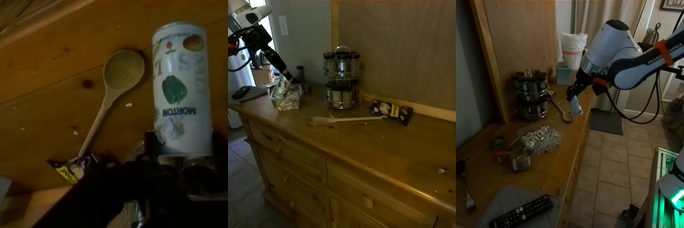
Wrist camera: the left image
will need to grip the white bottle seen at column 181, row 86, how wide is it
Give it in mm.
Answer:
About 37 mm
How far is the white bottle seen at column 181, row 86 to the wooden spoon seen at column 118, row 80? Give it in mm.
Answer:
About 201 mm
Which of the two, the white bottle seen at column 181, row 86 or the wooden spoon seen at column 118, row 80, is further from the camera?
Answer:
The wooden spoon
